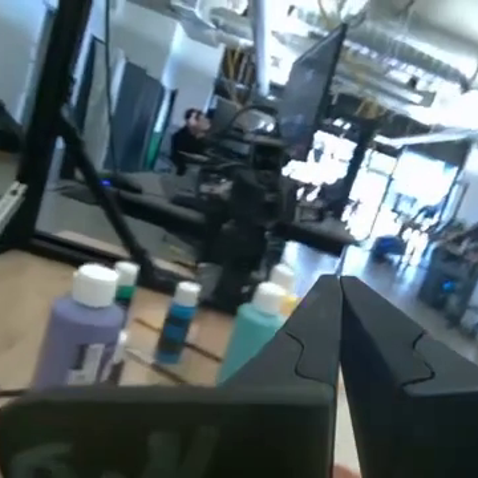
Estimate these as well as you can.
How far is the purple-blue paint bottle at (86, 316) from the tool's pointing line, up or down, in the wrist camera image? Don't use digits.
ten centimetres down
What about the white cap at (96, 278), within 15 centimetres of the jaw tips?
nope
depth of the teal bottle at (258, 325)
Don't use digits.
forty centimetres
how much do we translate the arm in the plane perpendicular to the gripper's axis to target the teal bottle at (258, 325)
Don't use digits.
five centimetres to the left and sixteen centimetres down
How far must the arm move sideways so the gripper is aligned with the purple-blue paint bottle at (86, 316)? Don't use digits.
sixteen centimetres to the left
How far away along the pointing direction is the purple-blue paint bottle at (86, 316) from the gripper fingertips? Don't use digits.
sixteen centimetres
